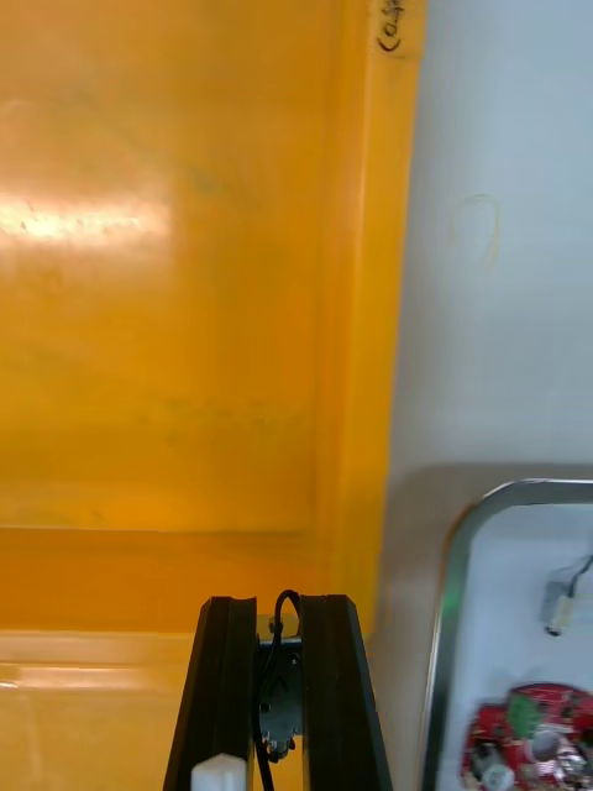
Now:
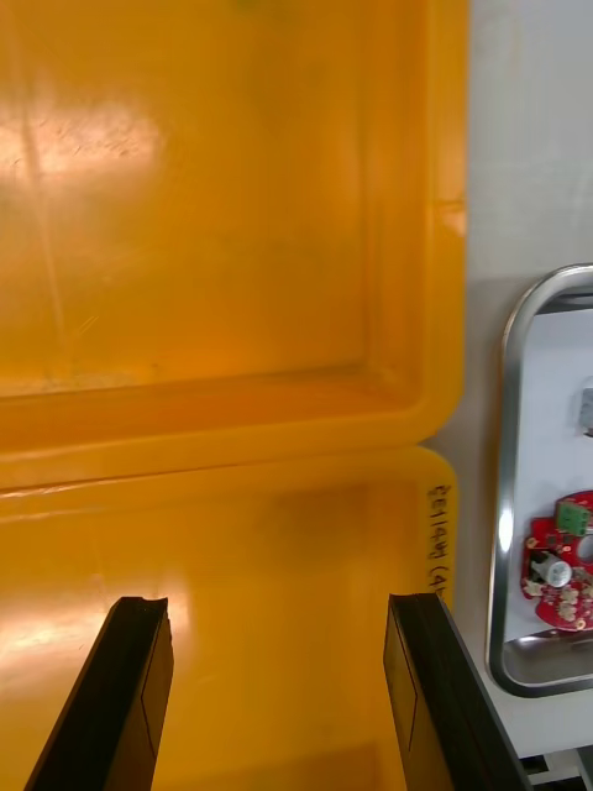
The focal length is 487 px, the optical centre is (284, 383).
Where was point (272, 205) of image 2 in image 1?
[221, 373]
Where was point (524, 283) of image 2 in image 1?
[489, 469]
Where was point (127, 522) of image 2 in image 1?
hidden
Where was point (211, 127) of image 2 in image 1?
[164, 296]
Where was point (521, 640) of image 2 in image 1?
out of view
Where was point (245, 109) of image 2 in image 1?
[199, 280]
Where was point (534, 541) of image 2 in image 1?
[480, 730]
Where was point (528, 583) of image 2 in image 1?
[466, 775]
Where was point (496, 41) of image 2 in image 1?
[474, 227]
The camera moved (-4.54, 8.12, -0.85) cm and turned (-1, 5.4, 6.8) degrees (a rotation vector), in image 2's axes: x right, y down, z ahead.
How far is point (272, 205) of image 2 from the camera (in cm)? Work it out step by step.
Same point in image 1: (221, 373)
Lens distortion: small
Without the rotation = (221, 373) rotated by (1, -5.4, -6.8) degrees = (172, 375)
Shift in y = 375 - 205 = 170 px
Pixels from centre = 375 - 383 = -8 px
Depth = (focal length · move down - pixels from centre · move ahead) / shift = (487 · 8.12 - (-8) · (-0.85)) / 170 = (3954.44 - 6.8) / 170 = 3947.64 / 170 = 23.2 cm
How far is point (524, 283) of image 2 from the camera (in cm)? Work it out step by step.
Same point in image 1: (489, 469)
Lens distortion: small
Without the rotation = (489, 469) rotated by (1, -5.4, -6.8) degrees = (444, 436)
Shift in y = 436 - 283 = 153 px
Pixels from centre = 436 - 383 = 53 px
Depth = (focal length · move down - pixels from centre · move ahead) / shift = (487 · 8.12 - 53 · (-0.85)) / 153 = (3954.44 - (-45.05)) / 153 = 3999.49 / 153 = 26.1 cm
